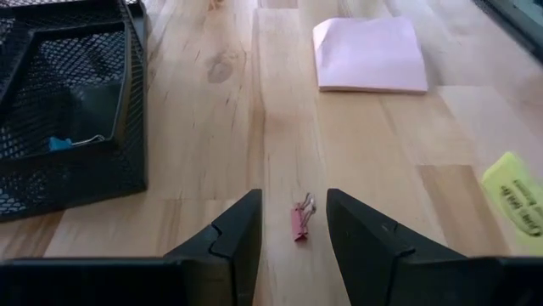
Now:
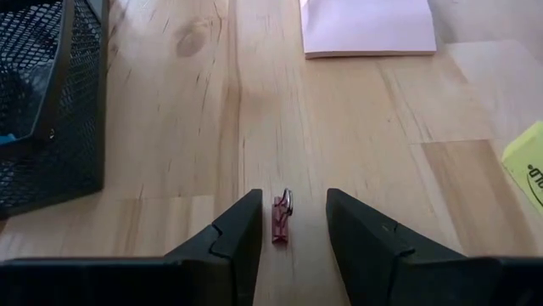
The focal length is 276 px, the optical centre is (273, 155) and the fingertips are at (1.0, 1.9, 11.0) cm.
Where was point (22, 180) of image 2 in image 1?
[80, 179]
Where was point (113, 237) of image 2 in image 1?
[157, 231]
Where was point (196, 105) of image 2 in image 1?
[226, 124]
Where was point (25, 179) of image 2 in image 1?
[83, 178]
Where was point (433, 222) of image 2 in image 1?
[427, 229]
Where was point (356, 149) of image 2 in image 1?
[363, 167]
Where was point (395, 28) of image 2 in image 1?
[394, 70]
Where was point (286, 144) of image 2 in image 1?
[304, 160]
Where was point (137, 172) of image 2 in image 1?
[177, 178]
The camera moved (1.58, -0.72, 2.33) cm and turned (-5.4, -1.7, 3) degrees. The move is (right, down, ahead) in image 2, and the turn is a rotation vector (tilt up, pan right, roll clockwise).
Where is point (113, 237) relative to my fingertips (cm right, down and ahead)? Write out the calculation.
Same point in image 1: (157, 231)
Lens distortion: small
With the camera's turn undone = (157, 231) rotated by (5.4, 1.7, -3) degrees = (172, 208)
Parallax in x = 172 - 113 = 59 px
Pixels from centre = 172 - 273 = -101 px
Depth = (focal length * move right - pixels from centre * move ahead) / parallax = (276 * 1.58 - (-101) * 2.33) / 59 = (436.08 - (-235.33)) / 59 = 671.41 / 59 = 11.4 cm
Right of the camera = (x - centre x) * depth / focal length = (113 - 273) * 11.4 / 276 = -6.6 cm
Down from the camera = (y - centre y) * depth / focal length = (237 - 155) * 11.4 / 276 = 3.4 cm
Offset = (right, down, depth) - fingertips = (-6.6, 3.4, 11.4) - (1.0, 1.9, 11.0) = (-7.6, 1.5, 0.4) cm
If I closed now, would that point be between the fingertips? no
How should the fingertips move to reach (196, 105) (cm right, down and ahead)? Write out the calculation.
Same point in image 1: (226, 124)
Lens distortion: small
With the camera's turn undone = (226, 124) rotated by (5.4, 1.7, -3) degrees = (232, 100)
Parallax in x = 232 - 196 = 36 px
Pixels from centre = 232 - 273 = -41 px
Depth = (focal length * move right - pixels from centre * move ahead) / parallax = (276 * 1.58 - (-41) * 2.33) / 36 = (436.08 - (-95.53)) / 36 = 531.61 / 36 = 14.8 cm
Right of the camera = (x - centre x) * depth / focal length = (196 - 273) * 14.8 / 276 = -4.1 cm
Down from the camera = (y - centre y) * depth / focal length = (105 - 155) * 14.8 / 276 = -2.7 cm
Offset = (right, down, depth) - fingertips = (-4.1, -2.7, 14.8) - (1.0, 1.9, 11.0) = (-5.1, -4.6, 3.8) cm
If I closed now, would that point be between the fingertips? no
